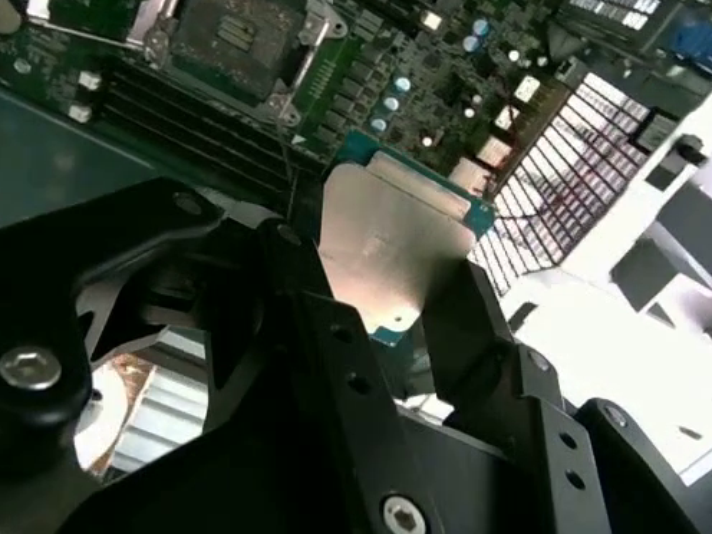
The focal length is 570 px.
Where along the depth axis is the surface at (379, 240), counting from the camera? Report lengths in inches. 5.8
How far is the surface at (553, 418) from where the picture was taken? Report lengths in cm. 9.7
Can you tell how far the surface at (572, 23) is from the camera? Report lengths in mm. 284
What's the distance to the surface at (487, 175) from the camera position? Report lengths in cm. 31.9
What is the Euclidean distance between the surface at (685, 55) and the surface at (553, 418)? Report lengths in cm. 16.9
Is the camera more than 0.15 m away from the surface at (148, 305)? no
